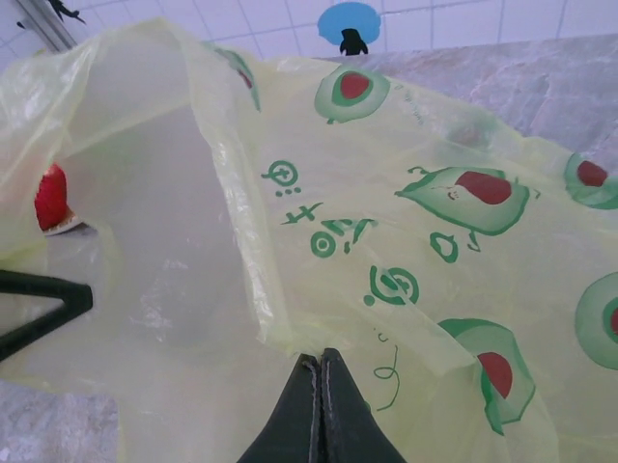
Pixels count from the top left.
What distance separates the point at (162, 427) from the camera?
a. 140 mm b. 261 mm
b
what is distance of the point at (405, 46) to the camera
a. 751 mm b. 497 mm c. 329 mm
b
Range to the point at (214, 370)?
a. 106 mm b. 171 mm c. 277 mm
c
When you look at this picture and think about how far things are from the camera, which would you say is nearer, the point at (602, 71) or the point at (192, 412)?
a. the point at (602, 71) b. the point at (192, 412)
b
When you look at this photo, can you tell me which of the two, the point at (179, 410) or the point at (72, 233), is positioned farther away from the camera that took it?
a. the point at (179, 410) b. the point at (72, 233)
b
